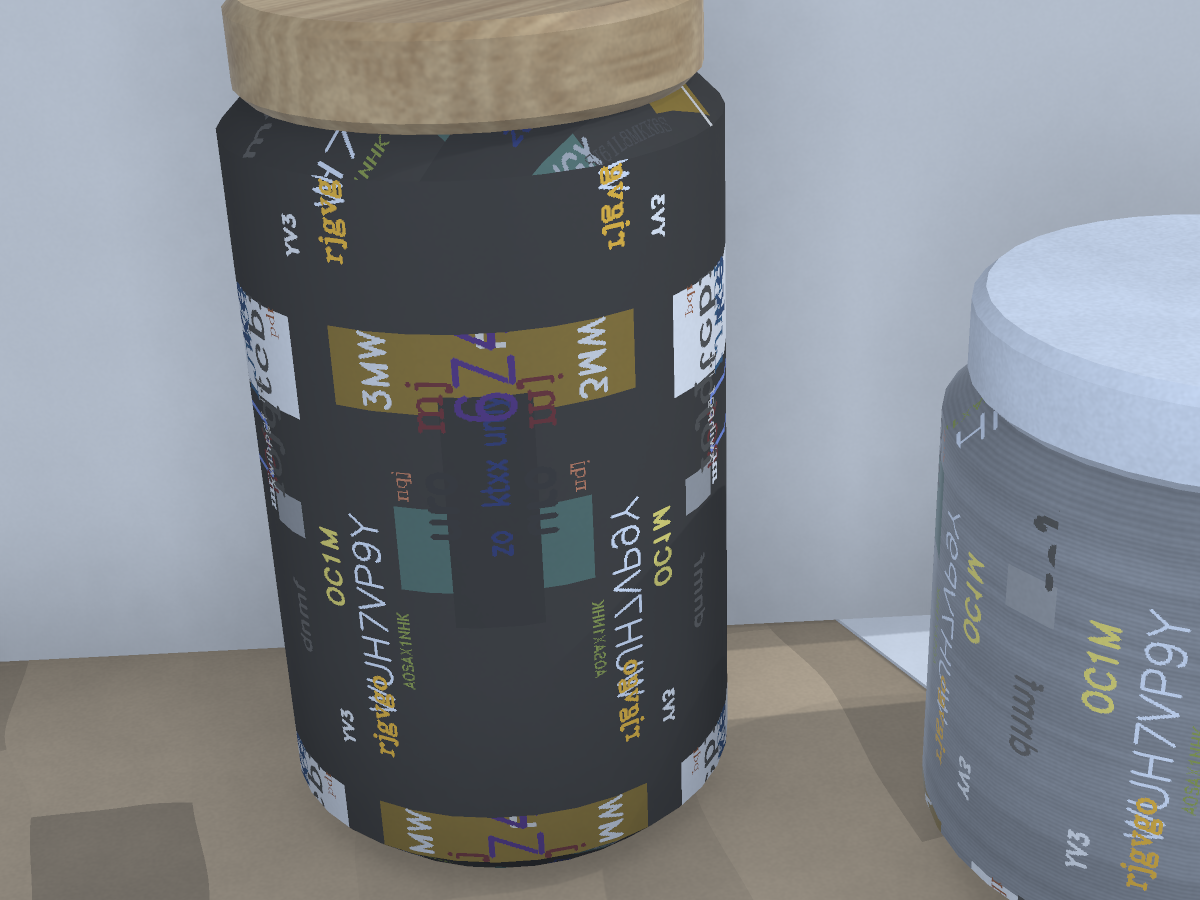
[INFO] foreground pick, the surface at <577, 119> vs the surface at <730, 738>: the surface at <577, 119>
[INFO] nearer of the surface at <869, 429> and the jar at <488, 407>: the jar at <488, 407>
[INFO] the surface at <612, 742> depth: 27.1 cm
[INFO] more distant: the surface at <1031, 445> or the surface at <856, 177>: the surface at <856, 177>
